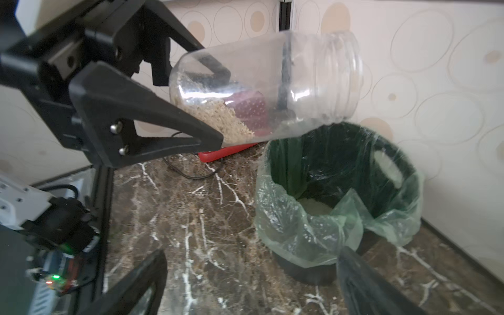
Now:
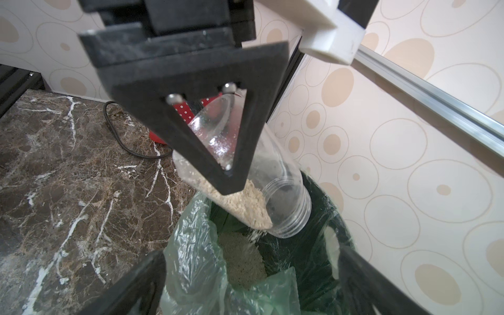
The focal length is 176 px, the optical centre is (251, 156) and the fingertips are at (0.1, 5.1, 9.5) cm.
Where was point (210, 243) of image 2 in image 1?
[283, 195]
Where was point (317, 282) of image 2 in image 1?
[385, 199]
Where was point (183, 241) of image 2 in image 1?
[265, 205]
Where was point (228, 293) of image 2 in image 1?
[309, 219]
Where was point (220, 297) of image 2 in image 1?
[305, 223]
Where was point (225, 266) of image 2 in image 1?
[300, 205]
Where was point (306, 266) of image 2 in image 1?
[371, 192]
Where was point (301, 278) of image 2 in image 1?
[371, 203]
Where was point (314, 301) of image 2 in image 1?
[386, 210]
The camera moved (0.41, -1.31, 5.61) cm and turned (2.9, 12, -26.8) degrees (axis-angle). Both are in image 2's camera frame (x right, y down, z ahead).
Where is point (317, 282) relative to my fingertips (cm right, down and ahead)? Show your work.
In image 1: (385, 199)
Lens distortion: small, but non-square pixels can throw off triangulation
Depth by eye ≈ 24.3 cm
Right of the camera ≈ 9.2 cm
Down from the camera ≈ 16.2 cm
From the fingertips = (right, down, depth) - fingertips = (9.2, 16.2, 24.3) - (0.1, 5.1, 9.5) = (9.1, 11.1, 14.8) cm
Would closing now pinch that exact spot? no
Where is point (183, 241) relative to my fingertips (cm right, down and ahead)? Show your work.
In image 1: (265, 205)
Lens distortion: small
With the camera's turn undone = (265, 205) rotated by (-2.9, -12, 26.8) degrees = (203, 208)
Disparity in y = 208 - 241 = -33 px
Pixels from centre = 208 - 156 = 52 px
Depth = (focal length * move down - pixels from centre * move ahead) / disparity = (176 * (-1.31) - 52 * 5.61) / (-33) = (-230.56 - 291.72) / (-33) = -522.28 / (-33) = 15.8 cm
Right of the camera ≈ -6.1 cm
Down from the camera ≈ 7.1 cm
From the fingertips = (right, down, depth) - fingertips = (-6.1, 7.1, 15.8) - (0.1, 5.1, 9.5) = (-6.2, 2.0, 6.3) cm
Would closing now pinch that exact spot? no
